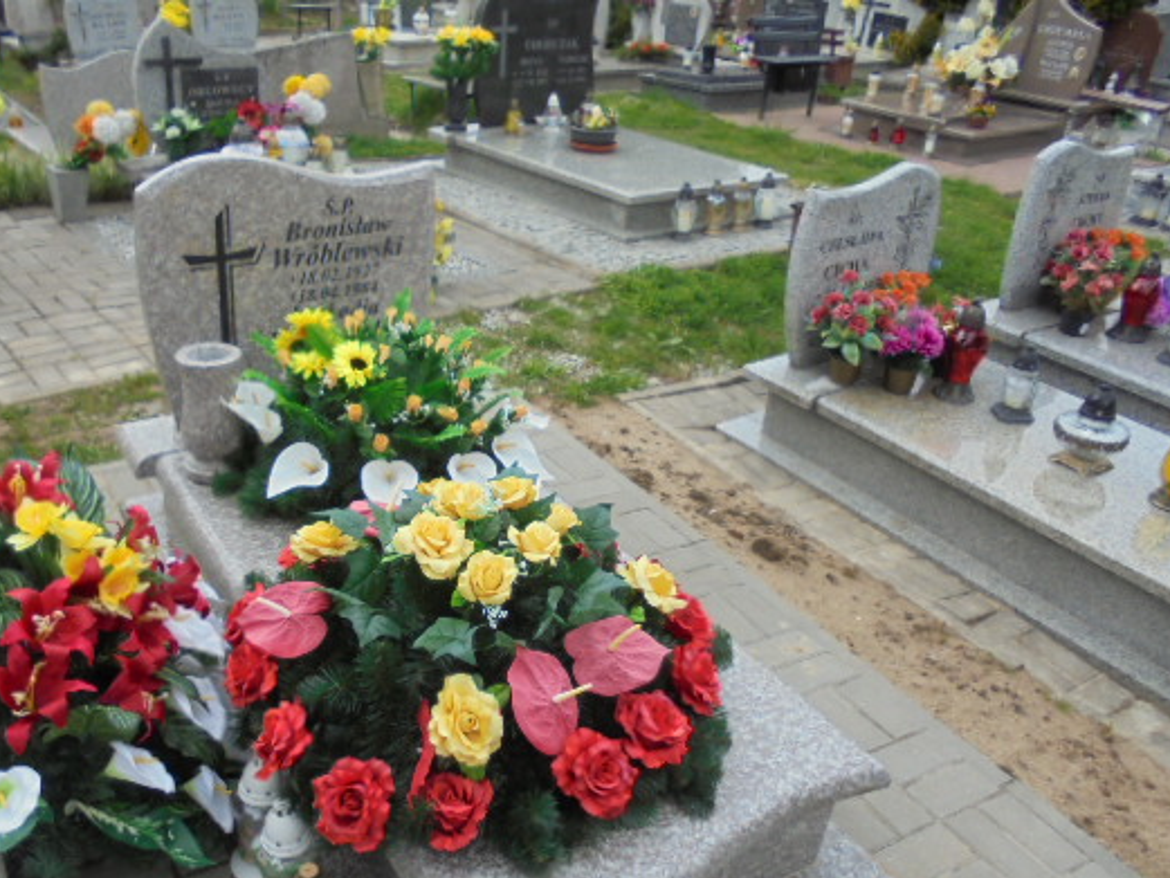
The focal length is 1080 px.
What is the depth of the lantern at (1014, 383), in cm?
328.2
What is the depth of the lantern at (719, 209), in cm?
597.8
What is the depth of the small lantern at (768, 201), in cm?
613.7
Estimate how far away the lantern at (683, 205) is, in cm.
585.1
